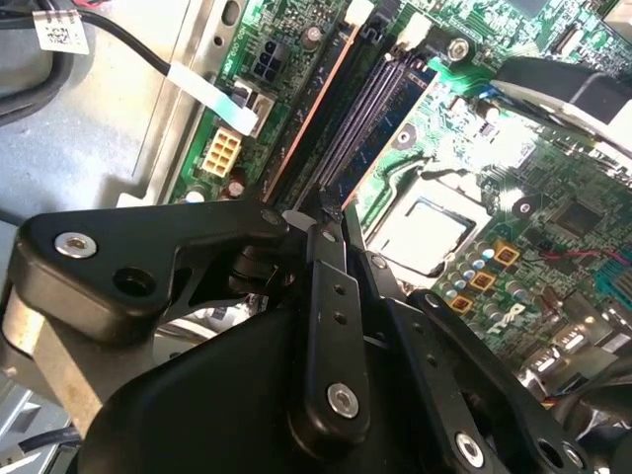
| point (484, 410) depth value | 9.1 cm. |
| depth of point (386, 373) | 8.3 cm. |
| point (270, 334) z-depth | 8.0 cm. |
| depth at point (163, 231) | 8.6 cm. |
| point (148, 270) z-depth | 7.4 cm. |
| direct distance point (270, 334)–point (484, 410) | 5.4 cm. |
